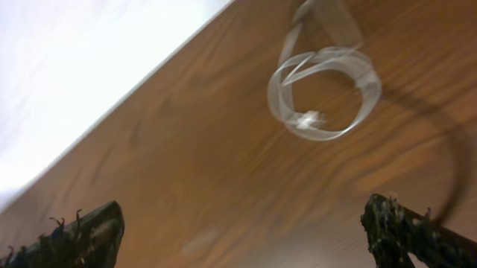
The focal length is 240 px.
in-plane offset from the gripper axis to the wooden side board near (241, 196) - right by 0.01 meters, then down by 0.16 meters
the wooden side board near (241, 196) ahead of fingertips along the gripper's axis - 0.22 meters
